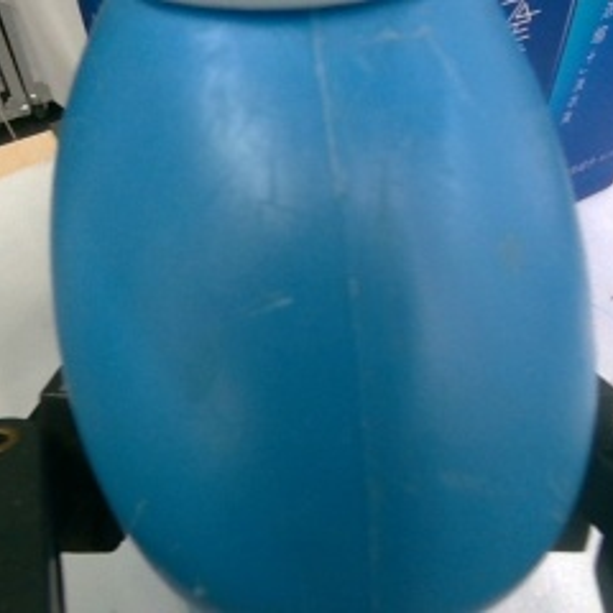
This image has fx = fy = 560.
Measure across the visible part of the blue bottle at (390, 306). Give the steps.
Real size ≈ 6.2 cm
Edge pixels: (57, 306), (586, 306)
Size in pixels = 586 - 57 = 529 px
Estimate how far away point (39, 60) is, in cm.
142.3
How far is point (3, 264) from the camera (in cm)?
29.7
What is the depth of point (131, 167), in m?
0.059
